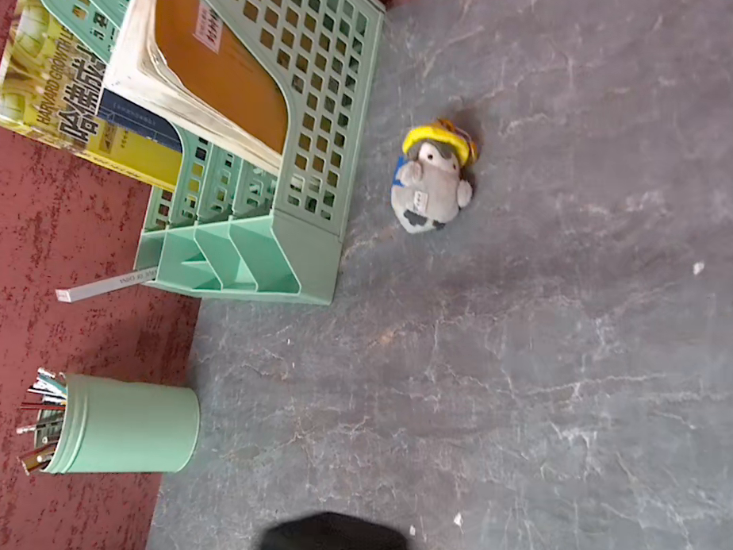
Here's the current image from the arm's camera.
Between pixel (55, 405) and pixel (74, 227), what's the distance (cm)? Format: JSON
Answer:
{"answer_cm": 21.8}
I want to know how far pixel (55, 405) is from the camera. Answer in cm. Format: JSON
Answer:
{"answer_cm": 69.1}
Pick the nearer of pixel (74, 227) and pixel (227, 137). Format: JSON
Answer:
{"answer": "pixel (227, 137)"}
What's the camera depth reading for pixel (119, 485) (cm)? Format: JSON
Answer:
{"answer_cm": 78.9}
What depth would a depth sensor at the camera report for pixel (401, 208) (cm)? Format: JSON
Answer:
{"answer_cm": 45.3}
